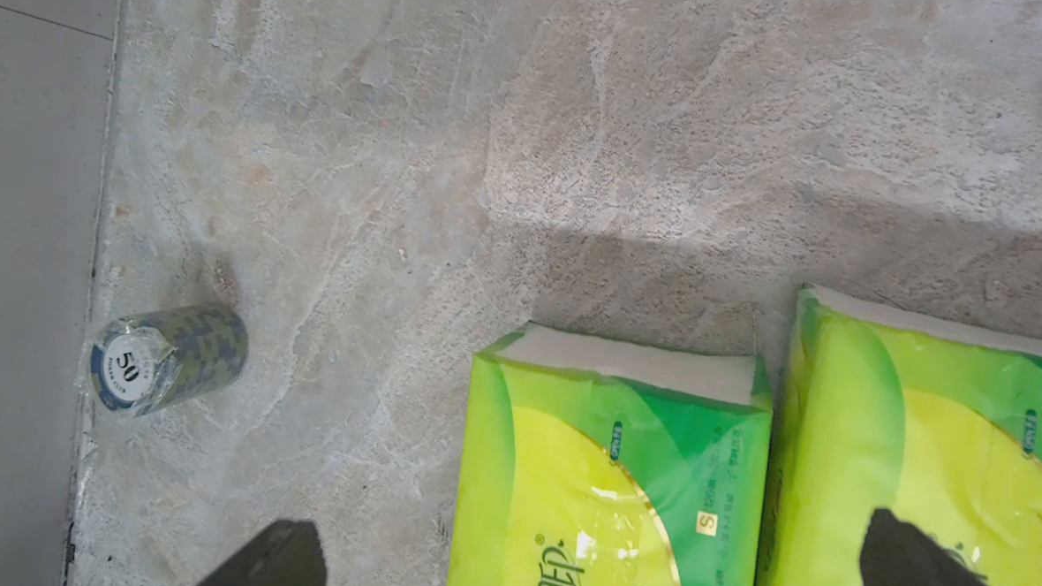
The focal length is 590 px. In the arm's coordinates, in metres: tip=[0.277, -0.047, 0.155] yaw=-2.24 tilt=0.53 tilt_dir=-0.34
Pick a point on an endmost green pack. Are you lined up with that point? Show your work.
Endmost green pack: pixel (615, 436)
Spot straight below the gripper: (646, 400)
Offset right in the image ~ -0.010 m
Offset up in the image ~ -0.010 m
Image right, in the arm's axes = (cos(yaw), sin(yaw)) = (cos(-2.24), sin(-2.24)) = (-0.620, -0.784)
Image up, in the arm's axes = (-sin(yaw), cos(yaw)) = (0.784, -0.620)
Move = offset right * image right + offset up * image up = -0.010 * (-0.620, -0.784) + (-0.010) * (0.784, -0.620) = (-0.002, 0.014) m
Target = tip + move = (0.277, -0.047) + (-0.002, 0.014) = (0.275, -0.033) m
Length of the move = sqrt((-0.002)**2 + 0.014**2) = 0.014 m
Lined up (within 0.02 m)? 0.014 < 0.02, so yes
